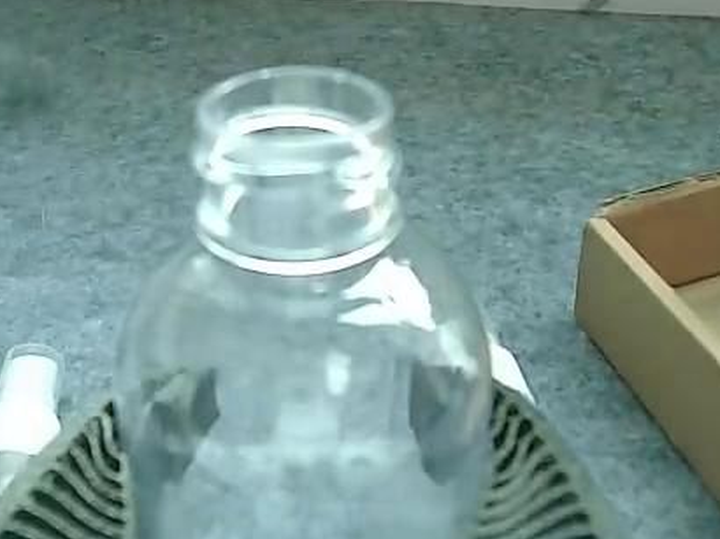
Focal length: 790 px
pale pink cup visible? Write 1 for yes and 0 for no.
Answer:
0
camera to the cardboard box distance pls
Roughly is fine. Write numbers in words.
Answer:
two hundred seven millimetres
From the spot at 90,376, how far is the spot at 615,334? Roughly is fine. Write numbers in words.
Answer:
one hundred fifty-seven millimetres
